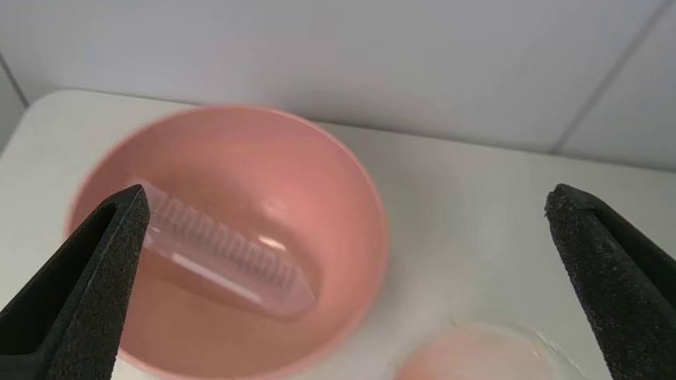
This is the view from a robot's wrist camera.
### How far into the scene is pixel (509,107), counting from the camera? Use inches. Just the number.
14

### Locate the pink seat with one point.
no pink seat visible

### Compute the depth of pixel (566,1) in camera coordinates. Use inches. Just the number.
11

